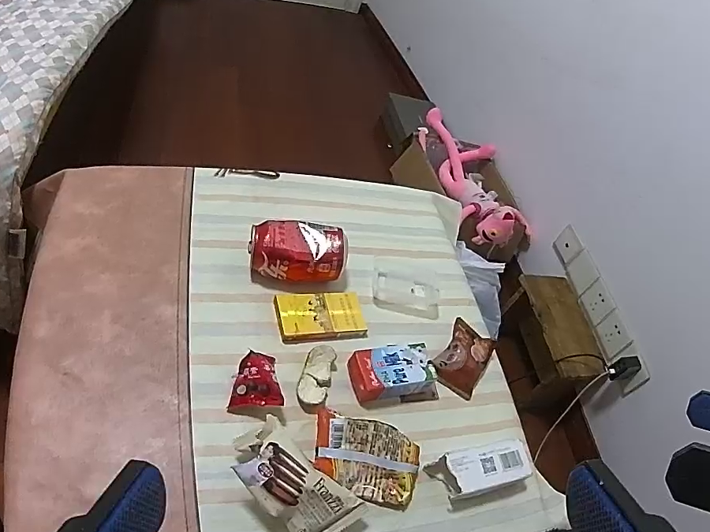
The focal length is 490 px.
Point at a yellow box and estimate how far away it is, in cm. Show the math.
Location: (323, 316)
Edges: (276, 319), (361, 312)
Apparent size = sqrt((361 - 276)**2 + (319 - 312)**2) = 85 px
Physical size ~ 10.3 cm
Distance from the camera = focal length * physical size / apparent size = 490 * 10.3 / 85 = 59.4 cm
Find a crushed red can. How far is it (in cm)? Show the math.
Location: (297, 253)
Edges: (249, 247), (346, 259)
Apparent size = sqrt((346 - 249)**2 + (259 - 247)**2) = 98 px
Physical size ~ 11.4 cm
Distance from the camera = focal length * physical size / apparent size = 490 * 11.4 / 98 = 57.0 cm
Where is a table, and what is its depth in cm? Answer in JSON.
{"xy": [102, 340], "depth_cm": 46.2}
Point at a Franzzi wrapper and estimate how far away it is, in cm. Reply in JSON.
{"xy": [307, 489], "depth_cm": 40.0}
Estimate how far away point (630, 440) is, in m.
0.99
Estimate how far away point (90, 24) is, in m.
0.76
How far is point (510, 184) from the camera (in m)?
1.37
